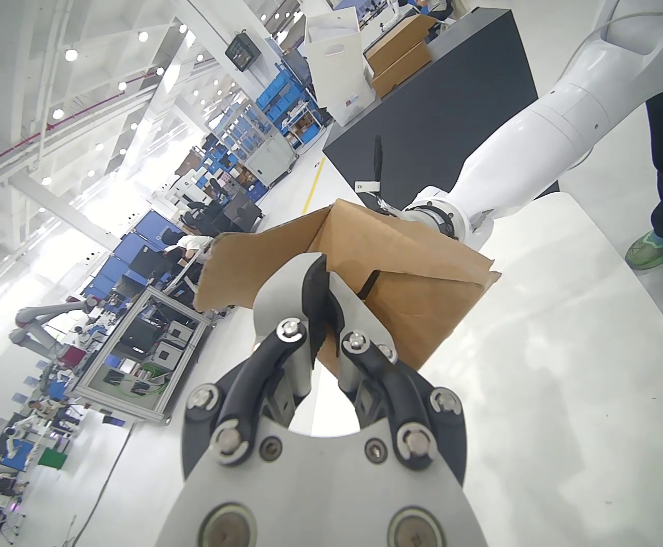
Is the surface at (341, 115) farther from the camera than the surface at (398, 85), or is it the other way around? surface at (341, 115)
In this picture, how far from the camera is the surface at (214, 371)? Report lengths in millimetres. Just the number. 2444
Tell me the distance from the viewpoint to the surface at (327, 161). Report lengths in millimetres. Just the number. 4199
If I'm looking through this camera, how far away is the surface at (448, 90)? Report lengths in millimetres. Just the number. 813
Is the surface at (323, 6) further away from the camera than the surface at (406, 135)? yes
